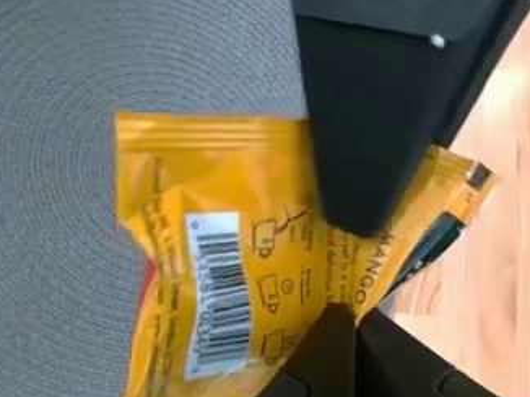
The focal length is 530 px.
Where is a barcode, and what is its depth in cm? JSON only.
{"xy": [220, 344], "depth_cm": 10.6}
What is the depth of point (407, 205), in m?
0.10
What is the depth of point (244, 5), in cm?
34.4
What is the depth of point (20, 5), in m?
0.27
